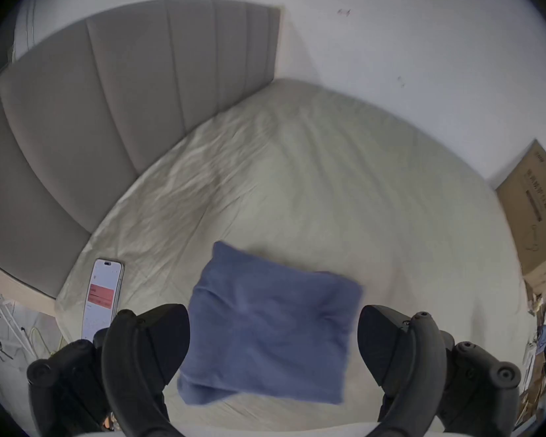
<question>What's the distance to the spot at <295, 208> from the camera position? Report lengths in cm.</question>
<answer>32.0cm</answer>
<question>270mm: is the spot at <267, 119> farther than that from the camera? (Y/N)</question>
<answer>Y</answer>
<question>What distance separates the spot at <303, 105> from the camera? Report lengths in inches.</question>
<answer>21.6in</answer>
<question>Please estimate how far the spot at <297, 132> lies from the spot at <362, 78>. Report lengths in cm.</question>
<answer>57.0cm</answer>
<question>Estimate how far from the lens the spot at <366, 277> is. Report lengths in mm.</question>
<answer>265mm</answer>
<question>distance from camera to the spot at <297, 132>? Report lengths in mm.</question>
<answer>447mm</answer>
